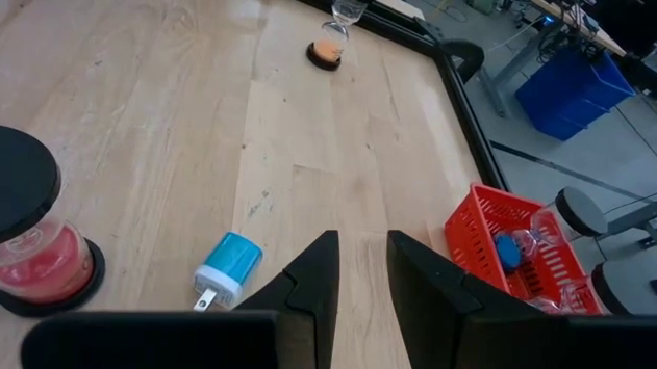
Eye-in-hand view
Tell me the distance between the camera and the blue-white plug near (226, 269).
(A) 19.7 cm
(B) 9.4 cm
(A) 19.7 cm
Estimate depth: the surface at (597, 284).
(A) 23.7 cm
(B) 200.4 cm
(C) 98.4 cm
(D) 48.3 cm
(A) 23.7 cm
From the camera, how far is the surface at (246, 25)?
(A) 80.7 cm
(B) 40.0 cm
(B) 40.0 cm
